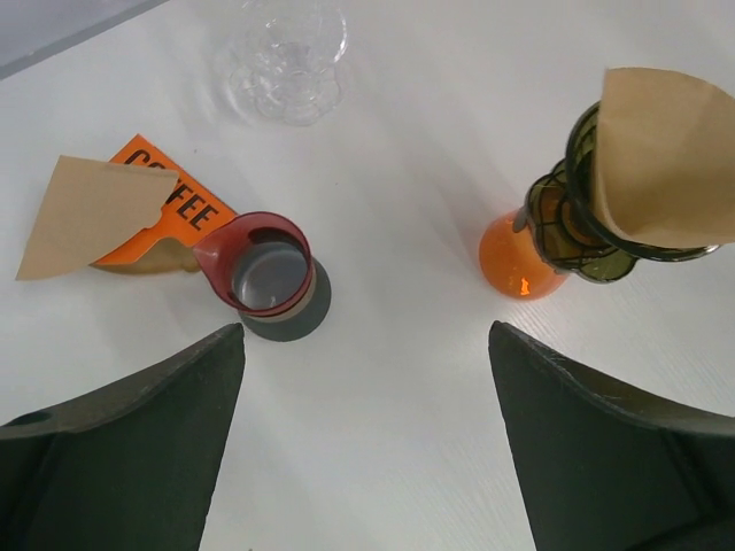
Input: How far forward until the jaws are level with the brown paper at [664, 148]?
[A] 2.5 in
[B] 1.2 in
[C] 0.6 in
[D] 5.5 in
Output: D
Input: Identify whether the brown paper at [664, 148] is left or right of the gripper in the image.
[A] right
[B] left
Output: A
